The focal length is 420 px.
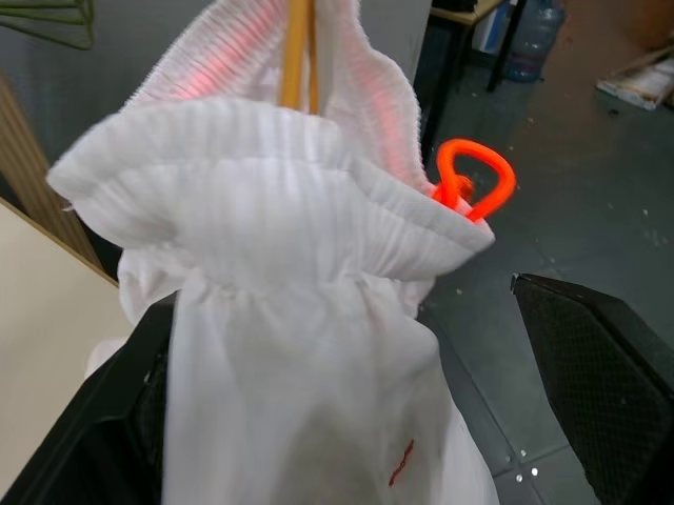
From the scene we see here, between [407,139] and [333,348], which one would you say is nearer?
[333,348]

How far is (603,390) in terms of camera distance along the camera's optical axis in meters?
0.070

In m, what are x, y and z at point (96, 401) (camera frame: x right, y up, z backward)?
(-0.035, -0.022, -0.060)

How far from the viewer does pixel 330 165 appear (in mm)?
74

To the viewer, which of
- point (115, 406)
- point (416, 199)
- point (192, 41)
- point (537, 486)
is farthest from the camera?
point (537, 486)

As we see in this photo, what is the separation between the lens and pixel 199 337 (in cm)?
6.6

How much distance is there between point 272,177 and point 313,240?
13 mm

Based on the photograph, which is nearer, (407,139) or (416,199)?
(416,199)

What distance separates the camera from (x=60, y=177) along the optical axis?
0.080 m

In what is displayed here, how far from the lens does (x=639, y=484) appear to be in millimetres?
62

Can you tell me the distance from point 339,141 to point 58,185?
0.190 feet

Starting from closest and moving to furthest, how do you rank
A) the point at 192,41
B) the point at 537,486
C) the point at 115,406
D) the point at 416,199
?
the point at 115,406 → the point at 416,199 → the point at 192,41 → the point at 537,486

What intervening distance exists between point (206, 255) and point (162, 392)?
0.023 m

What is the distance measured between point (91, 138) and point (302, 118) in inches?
1.50

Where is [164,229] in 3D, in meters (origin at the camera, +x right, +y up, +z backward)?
(-0.031, 0.004, -0.078)

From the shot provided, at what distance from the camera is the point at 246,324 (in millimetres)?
68

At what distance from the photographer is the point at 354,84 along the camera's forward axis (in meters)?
0.131

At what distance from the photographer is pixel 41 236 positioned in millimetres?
328

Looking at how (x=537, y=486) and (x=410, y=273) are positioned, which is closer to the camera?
(x=410, y=273)

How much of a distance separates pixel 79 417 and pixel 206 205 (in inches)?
1.44

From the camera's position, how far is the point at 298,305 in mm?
71

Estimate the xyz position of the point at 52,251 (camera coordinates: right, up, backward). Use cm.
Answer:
(-21.5, 0.1, -31.7)

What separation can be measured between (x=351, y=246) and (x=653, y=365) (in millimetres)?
51
